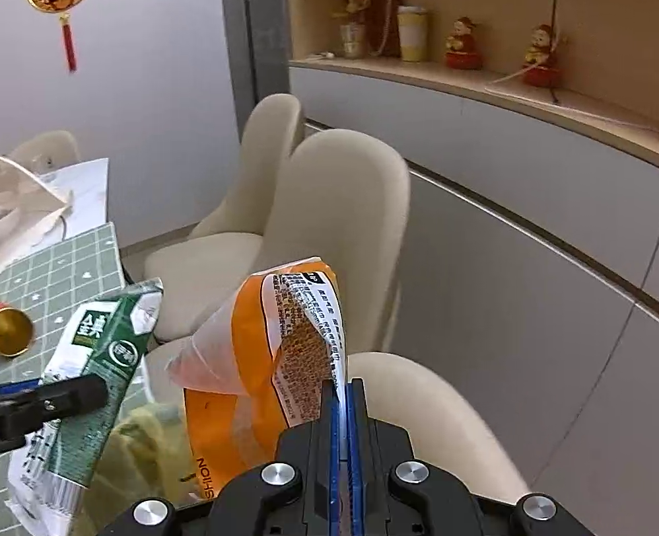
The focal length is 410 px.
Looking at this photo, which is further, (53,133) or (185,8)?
(185,8)

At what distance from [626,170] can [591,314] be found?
0.238 m

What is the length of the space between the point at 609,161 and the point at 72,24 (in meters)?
2.235

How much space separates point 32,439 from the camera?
0.568 feet

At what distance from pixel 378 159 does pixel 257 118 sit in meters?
0.684

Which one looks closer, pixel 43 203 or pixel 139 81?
pixel 43 203

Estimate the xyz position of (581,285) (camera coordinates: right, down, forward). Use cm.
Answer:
(39.8, 2.3, 55.9)

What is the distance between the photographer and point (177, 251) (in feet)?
4.216

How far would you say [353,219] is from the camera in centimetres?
65.1

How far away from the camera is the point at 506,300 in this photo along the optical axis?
732 millimetres

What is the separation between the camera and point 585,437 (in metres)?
0.603

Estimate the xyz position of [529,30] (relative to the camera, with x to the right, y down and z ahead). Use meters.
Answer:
(0.455, -0.554, 0.743)

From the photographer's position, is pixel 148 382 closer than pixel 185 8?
Yes

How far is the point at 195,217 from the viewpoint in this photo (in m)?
2.318

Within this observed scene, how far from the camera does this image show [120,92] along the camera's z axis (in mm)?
1780

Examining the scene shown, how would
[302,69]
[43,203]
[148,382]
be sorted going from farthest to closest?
1. [302,69]
2. [43,203]
3. [148,382]

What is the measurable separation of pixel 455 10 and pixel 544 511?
46.70 inches

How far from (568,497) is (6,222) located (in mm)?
1382

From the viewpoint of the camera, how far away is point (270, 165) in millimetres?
1064

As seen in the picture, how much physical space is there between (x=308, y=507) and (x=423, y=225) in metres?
0.874

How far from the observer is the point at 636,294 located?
1.562 feet

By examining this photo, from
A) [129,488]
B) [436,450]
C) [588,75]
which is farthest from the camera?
[588,75]

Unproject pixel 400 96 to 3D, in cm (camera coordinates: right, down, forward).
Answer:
(15.5, -38.1, 84.3)
